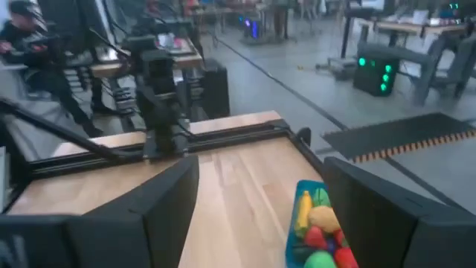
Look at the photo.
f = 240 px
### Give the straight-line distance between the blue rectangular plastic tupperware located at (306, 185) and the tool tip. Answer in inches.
Roughly 15.7in.

